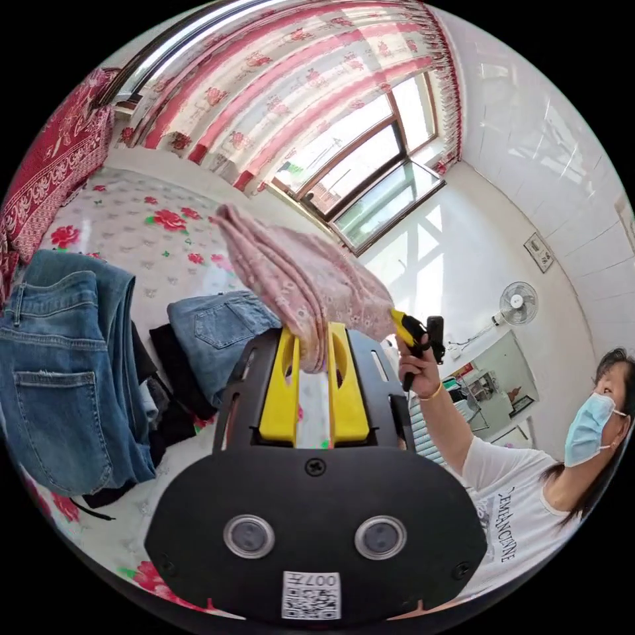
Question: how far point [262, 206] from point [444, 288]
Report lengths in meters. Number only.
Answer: 2.108

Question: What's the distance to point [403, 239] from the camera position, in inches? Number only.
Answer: 82.7

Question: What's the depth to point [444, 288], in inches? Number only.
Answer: 75.2

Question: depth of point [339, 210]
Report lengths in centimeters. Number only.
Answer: 211.1

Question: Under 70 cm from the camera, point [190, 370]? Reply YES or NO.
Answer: YES.

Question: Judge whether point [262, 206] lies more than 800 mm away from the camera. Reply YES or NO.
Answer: YES.

